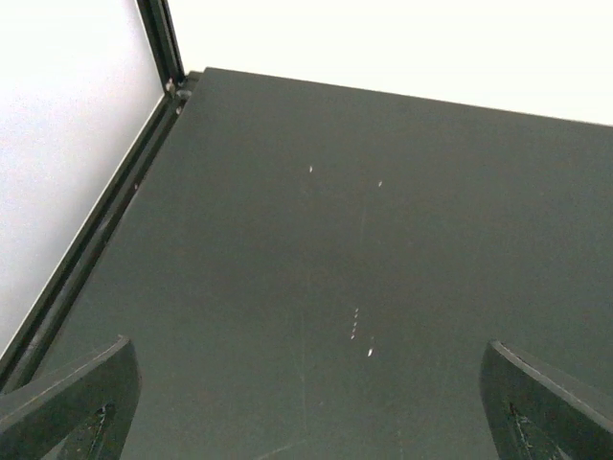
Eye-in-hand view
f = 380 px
Which has the lower depth value, the surface at [408, 84] or the surface at [200, 146]? Tell me briefly.
Answer: Should be the surface at [200, 146].
Of the surface at [497, 226] and the surface at [469, 62], which is a longer way from the camera? Tell me briefly.
Answer: Farther: the surface at [469, 62]
What distance is there between the surface at [469, 62] and the surface at [178, 239]? Use metres. Answer in a sentence.
Answer: It's about 0.444 m.
Who is nearer to the camera, the surface at [186, 442] or the surface at [11, 287]? Answer in a sentence.
Answer: The surface at [186, 442] sits closer.
What is the depth value of the surface at [178, 239]? Use metres. Tell me briefly.
Answer: Around 0.397 m.
Could you tell me how far apart the surface at [408, 84] and the surface at [186, 442] really are? Use metres. Tell me briefly.
Answer: ~0.520 m
